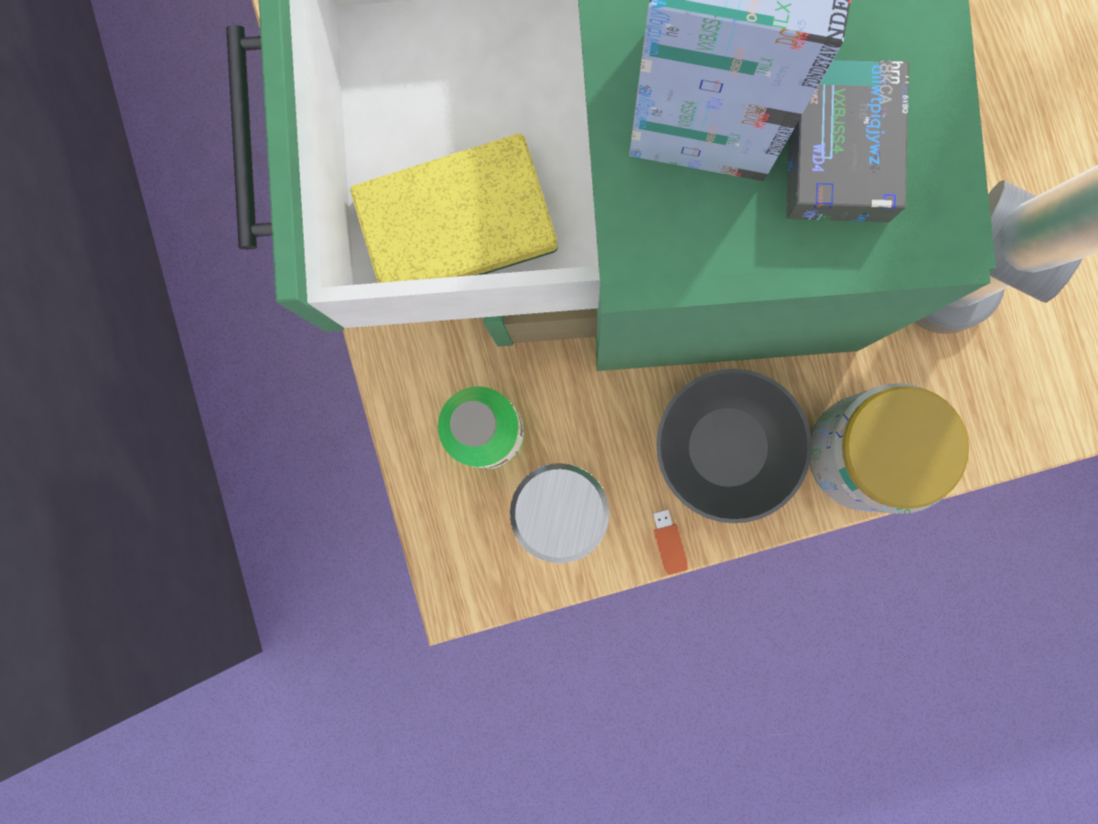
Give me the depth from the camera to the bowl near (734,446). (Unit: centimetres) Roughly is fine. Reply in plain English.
The z-distance from the camera to the bowl near (734,446) is 90 cm.

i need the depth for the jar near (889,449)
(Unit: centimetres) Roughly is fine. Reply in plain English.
The depth of the jar near (889,449) is 78 cm.

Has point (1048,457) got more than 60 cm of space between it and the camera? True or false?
True.

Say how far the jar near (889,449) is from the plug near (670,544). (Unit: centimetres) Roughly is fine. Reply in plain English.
A string stretched from the jar near (889,449) to the plug near (670,544) would measure 19 cm.

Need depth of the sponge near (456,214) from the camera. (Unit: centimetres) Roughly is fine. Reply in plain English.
Along the camera's viewing axis, the sponge near (456,214) is 73 cm out.

